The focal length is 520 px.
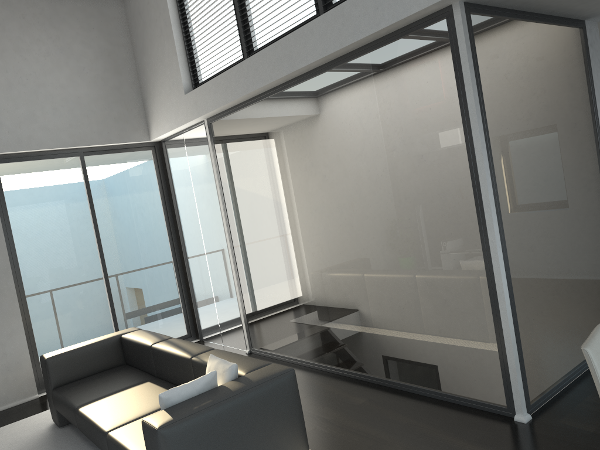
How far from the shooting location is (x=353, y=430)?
365 centimetres

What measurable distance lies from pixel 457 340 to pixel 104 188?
15.3ft

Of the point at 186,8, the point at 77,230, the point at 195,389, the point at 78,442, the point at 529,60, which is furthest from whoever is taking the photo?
the point at 77,230

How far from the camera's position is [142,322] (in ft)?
21.7

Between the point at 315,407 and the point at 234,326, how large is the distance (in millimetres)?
2237

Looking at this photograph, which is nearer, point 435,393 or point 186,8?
point 435,393

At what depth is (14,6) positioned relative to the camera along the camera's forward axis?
19.1 ft

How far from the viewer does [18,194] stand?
5814mm

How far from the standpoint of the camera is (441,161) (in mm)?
3517

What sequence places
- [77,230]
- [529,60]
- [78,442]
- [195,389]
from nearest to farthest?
[195,389] → [529,60] → [78,442] → [77,230]

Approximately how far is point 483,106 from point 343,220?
1512mm

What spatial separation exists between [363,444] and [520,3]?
10.3 ft

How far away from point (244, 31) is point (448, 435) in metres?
3.87

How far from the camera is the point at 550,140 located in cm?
383

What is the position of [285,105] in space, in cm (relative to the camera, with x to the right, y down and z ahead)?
(-14, -108, 470)

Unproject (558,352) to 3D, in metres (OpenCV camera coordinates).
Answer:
(1.84, 0.91, 3.71)

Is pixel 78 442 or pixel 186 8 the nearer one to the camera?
pixel 78 442

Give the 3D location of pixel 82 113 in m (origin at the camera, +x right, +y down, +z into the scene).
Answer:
(-2.59, -1.33, 6.20)

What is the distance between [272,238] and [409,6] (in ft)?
8.64

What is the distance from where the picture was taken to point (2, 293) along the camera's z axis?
557 cm

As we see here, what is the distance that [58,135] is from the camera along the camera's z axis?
6017mm

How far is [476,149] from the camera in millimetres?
3297

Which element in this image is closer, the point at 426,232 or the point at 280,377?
the point at 280,377
